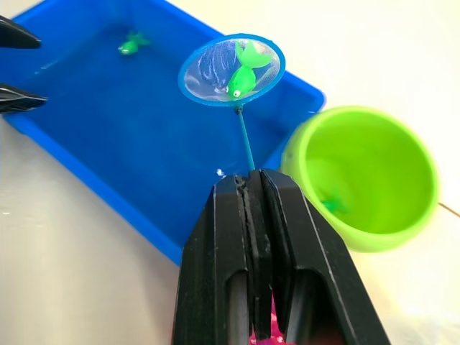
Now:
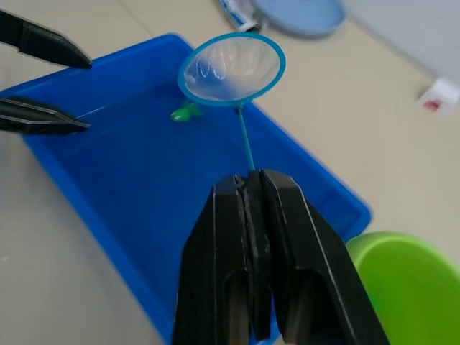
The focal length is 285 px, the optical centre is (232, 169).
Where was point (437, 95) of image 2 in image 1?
out of view
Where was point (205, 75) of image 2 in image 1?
moved
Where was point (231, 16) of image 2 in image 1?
out of view
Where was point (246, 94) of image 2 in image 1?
moved
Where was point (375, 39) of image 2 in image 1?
out of view
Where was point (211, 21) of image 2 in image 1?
out of view
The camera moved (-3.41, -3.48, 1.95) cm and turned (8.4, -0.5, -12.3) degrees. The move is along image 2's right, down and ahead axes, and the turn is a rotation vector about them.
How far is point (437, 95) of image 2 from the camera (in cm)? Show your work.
Same point in image 1: out of view, so can't triangulate
Estimated depth: about 48.2 cm
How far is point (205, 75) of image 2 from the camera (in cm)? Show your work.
Same point in image 1: it moved, so can't triangulate
Estimated depth: about 20.1 cm
